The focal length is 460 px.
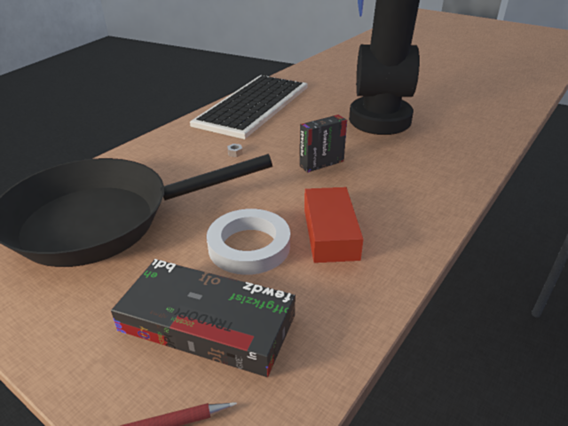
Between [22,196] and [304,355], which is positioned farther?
[22,196]

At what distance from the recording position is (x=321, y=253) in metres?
0.616

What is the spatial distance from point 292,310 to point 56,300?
0.964 feet

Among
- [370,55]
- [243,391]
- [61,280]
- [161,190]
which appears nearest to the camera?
[243,391]

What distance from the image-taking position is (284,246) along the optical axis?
2.028 ft

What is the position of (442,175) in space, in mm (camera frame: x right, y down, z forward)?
(275, -66, 807)

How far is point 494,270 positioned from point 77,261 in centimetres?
164.7

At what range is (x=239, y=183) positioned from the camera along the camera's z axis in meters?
0.789

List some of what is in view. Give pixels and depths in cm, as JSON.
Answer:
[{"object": "keyboard", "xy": [249, 106], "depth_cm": 100.4}, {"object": "block", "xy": [332, 225], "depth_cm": 62.8}, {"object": "pan", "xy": [94, 208], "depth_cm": 72.5}]

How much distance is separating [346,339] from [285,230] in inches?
7.22

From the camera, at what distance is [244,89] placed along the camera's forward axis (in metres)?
1.086

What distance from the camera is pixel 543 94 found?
109.7cm

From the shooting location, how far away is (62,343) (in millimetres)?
522

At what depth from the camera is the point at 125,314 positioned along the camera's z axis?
0.508 meters

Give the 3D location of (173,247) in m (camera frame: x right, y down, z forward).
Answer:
(-0.156, 0.048, 0.655)

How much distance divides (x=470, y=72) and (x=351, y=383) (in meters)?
1.013

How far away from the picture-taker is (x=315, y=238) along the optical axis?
0.607 m

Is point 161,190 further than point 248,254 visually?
Yes
